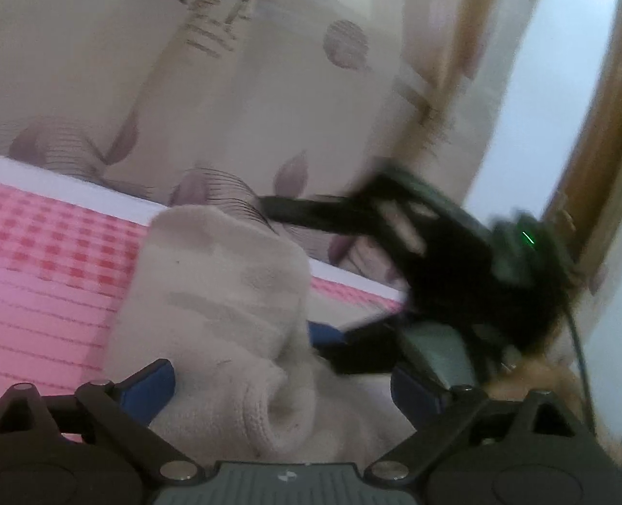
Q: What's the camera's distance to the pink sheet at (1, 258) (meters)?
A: 0.197 m
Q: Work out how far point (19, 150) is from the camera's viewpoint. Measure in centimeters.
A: 34.5 cm
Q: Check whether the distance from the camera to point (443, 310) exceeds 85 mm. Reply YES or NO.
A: YES
